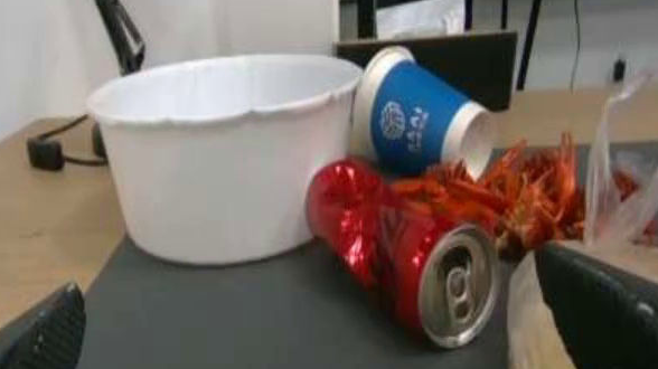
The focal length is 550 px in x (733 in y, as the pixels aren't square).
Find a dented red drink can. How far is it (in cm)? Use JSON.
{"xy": [430, 266], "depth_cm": 28.6}
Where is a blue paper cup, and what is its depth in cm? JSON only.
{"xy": [412, 121], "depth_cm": 49.9}
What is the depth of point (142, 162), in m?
0.383
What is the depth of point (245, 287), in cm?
37.7
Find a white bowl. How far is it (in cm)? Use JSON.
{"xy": [217, 143], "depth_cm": 36.2}
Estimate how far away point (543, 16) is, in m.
2.621
